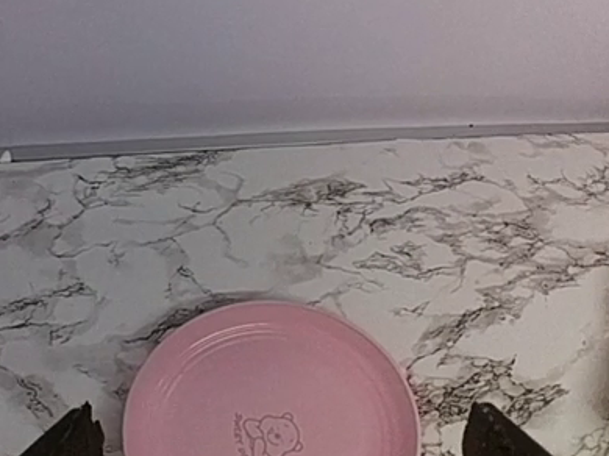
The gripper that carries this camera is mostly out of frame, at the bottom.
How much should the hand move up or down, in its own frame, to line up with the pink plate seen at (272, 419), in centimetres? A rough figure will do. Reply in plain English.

Move 22 centimetres down.

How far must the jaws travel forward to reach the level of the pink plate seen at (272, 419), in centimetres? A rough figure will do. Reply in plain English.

Around 17 centimetres forward.

